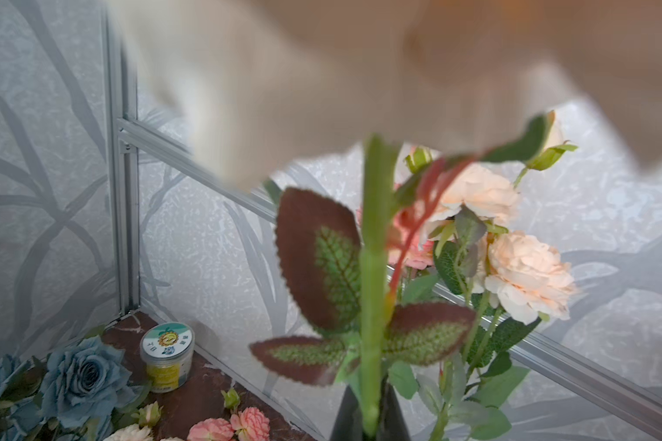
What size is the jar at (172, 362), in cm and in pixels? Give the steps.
Real span: about 11.5 cm
Edge pixels: (161, 324), (179, 386)
Span in pixels = sqrt((179 - 161)^2 + (386 - 324)^2) = 65 px
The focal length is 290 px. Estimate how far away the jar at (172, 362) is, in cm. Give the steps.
Depth = focal length * real span / span in pixels = 290 * 11.5 / 65 = 51.3 cm
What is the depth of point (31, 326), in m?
0.549
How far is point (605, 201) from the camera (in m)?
0.319
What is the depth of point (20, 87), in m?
0.419
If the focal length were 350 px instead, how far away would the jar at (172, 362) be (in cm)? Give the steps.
Depth = focal length * real span / span in pixels = 350 * 11.5 / 65 = 61.9 cm
